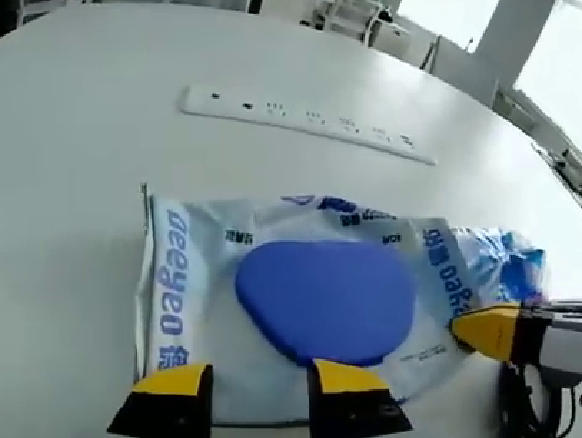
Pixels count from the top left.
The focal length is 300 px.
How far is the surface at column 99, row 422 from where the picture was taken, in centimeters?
8.3 cm
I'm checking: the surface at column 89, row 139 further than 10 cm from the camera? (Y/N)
Y
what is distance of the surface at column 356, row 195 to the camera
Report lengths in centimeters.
23.5 cm
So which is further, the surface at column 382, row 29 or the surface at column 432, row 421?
the surface at column 382, row 29
